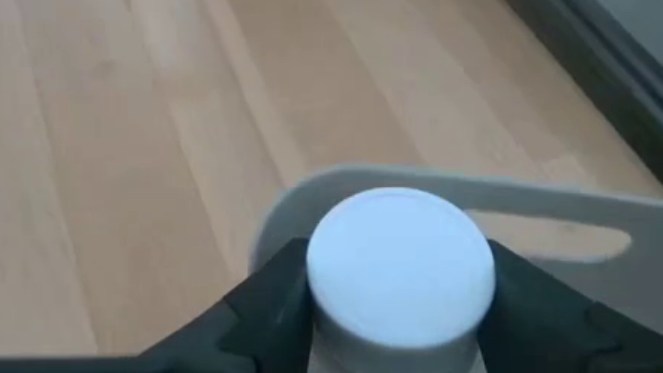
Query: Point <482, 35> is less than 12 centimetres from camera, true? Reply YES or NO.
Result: NO
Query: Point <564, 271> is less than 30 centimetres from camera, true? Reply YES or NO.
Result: YES
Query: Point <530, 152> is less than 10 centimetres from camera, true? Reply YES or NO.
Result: NO
